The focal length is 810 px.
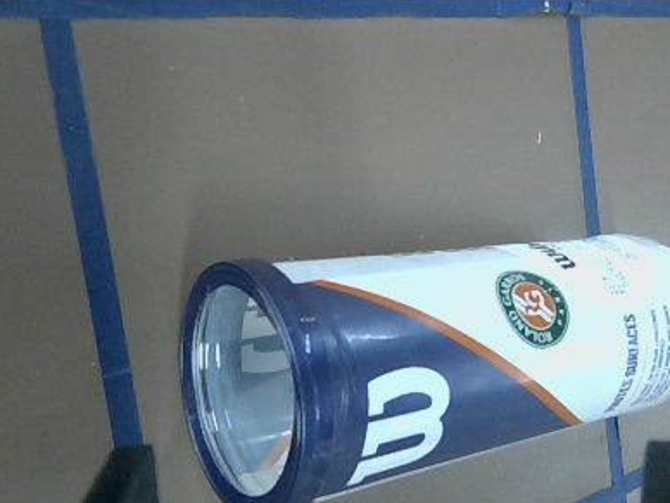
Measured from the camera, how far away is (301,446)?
0.695ft

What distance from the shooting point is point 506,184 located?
1.179 feet

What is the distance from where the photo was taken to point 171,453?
27.1 cm

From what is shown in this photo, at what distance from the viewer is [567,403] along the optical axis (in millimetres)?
273

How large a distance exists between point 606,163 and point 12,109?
0.913 feet

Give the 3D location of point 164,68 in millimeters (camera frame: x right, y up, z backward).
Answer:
(-57, 61, -270)

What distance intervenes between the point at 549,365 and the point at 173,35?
0.166 meters

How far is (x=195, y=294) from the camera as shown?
259 millimetres

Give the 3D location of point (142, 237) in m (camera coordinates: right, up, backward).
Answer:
(-0.063, 0.004, -0.266)

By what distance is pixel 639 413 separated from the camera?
41.4 cm

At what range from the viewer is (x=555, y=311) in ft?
0.887

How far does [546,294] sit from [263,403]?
0.102 m

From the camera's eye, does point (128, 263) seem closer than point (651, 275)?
Yes

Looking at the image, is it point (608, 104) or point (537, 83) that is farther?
point (608, 104)

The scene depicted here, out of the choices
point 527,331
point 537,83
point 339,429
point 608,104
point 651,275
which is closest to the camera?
point 339,429

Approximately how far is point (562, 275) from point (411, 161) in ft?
0.265

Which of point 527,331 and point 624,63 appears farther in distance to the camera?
point 624,63

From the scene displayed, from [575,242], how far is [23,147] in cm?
20.1

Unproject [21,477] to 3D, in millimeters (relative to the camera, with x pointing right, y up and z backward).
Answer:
(-95, -69, -244)

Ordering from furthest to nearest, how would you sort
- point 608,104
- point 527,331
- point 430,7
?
point 608,104 > point 430,7 > point 527,331

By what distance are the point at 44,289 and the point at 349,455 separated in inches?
4.19

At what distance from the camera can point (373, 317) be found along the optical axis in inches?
9.15

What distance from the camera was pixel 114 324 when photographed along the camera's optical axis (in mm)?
260
